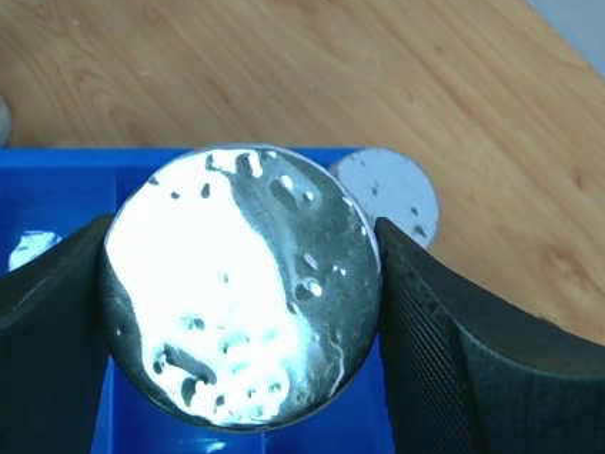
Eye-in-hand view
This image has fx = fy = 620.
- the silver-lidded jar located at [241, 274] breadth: 5.5 centimeters
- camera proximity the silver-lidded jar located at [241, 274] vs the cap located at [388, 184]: the silver-lidded jar
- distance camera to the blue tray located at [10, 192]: 38.5 centimeters
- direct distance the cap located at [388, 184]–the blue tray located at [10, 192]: 23.9 centimeters
